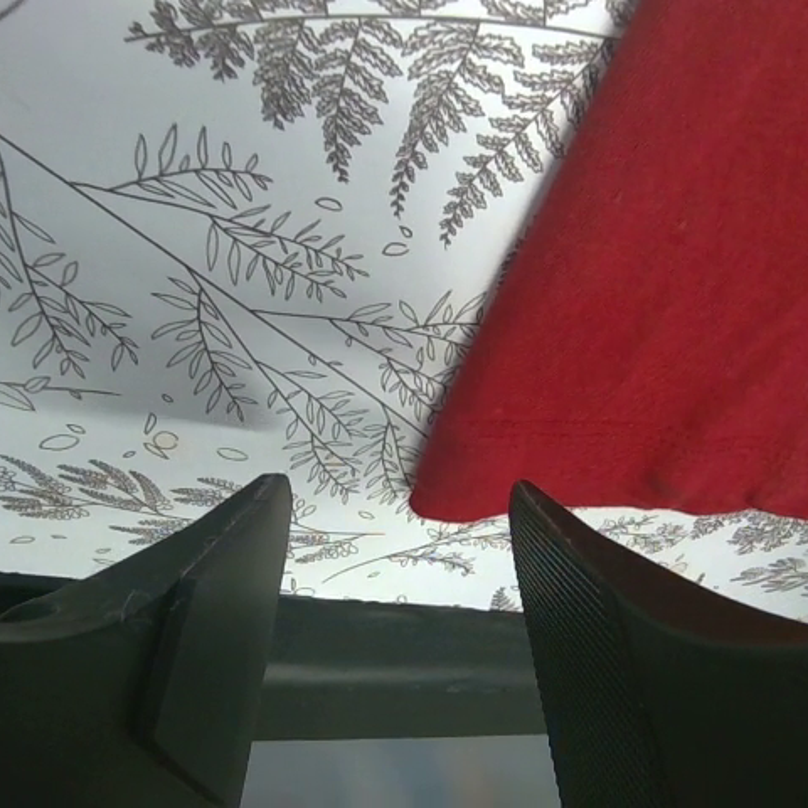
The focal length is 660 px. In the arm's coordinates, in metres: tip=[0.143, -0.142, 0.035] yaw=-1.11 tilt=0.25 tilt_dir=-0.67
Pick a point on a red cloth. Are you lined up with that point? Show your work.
Red cloth: pixel (717, 332)
Where the gripper would land: (373, 417)
Error right in the image: about 0.084 m
Error up in the image: about 0.019 m
Image right, in the arm's axes = (cos(yaw), sin(yaw)) = (cos(-1.11), sin(-1.11)) = (0.445, -0.896)
Image up, in the arm's axes = (-sin(yaw), cos(yaw)) = (0.896, 0.445)
Move = error right * image right + error up * image up = 0.084 * (0.445, -0.896) + 0.019 * (0.896, 0.445) = (0.054, -0.067) m
New position = tip + move = (0.143, -0.142) + (0.054, -0.067) = (0.197, -0.209) m
Length of the move = sqrt(0.054^2 + (-0.067)^2) = 0.086 m
Lined up (within 0.02 m)? 0.086 >= 0.02, so no
